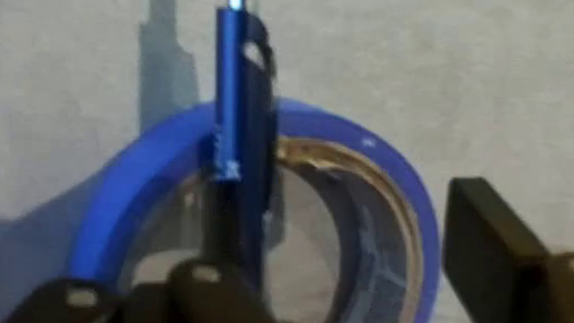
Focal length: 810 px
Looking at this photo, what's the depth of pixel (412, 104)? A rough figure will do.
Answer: 235 millimetres.
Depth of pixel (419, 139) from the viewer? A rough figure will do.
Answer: 239 millimetres.
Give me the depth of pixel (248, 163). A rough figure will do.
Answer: 181 millimetres.
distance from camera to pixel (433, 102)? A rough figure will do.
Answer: 238 millimetres.
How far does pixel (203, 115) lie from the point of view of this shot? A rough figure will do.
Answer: 198 millimetres.
